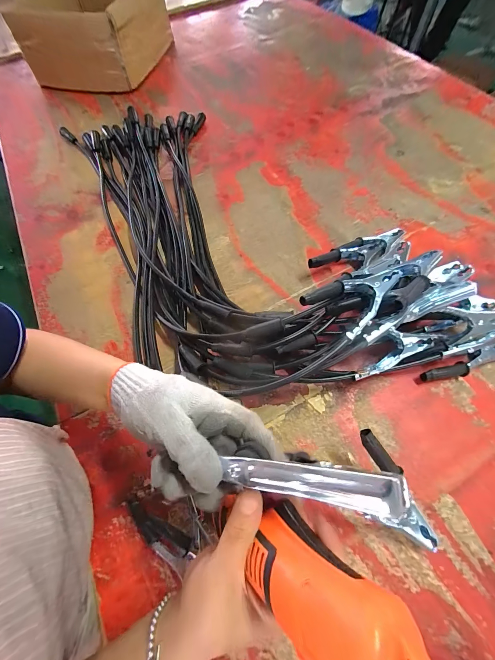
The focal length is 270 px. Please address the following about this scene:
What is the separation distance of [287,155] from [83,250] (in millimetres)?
539

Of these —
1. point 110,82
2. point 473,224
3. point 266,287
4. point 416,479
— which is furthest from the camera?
point 110,82

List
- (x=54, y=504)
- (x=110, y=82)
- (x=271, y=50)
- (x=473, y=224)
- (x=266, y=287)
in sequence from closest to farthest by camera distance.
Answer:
(x=54, y=504) → (x=266, y=287) → (x=473, y=224) → (x=110, y=82) → (x=271, y=50)

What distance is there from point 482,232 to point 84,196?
0.86 m

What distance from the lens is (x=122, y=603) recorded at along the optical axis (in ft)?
0.98

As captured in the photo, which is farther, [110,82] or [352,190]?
[110,82]

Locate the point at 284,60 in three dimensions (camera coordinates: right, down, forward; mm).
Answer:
(113, -882, 932)

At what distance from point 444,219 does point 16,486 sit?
77.5cm

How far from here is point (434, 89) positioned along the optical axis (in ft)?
2.77

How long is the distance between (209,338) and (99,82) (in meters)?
1.01

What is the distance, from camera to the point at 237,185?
0.65 metres

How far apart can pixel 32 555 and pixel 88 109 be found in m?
1.15

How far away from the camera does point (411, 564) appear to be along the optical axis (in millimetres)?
322

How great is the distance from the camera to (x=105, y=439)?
15.06 inches

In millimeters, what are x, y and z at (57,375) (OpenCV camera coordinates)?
(-206, 50, 275)

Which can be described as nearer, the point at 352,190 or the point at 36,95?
the point at 352,190

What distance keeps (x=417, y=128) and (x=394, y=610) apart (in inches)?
37.83

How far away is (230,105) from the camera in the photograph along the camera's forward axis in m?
0.84

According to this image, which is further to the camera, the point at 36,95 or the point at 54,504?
the point at 36,95

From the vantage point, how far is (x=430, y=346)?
41.9 cm

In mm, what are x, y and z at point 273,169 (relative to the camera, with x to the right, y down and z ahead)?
(56, -384, 670)

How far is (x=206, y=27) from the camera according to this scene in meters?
1.12

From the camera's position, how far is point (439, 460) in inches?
14.82
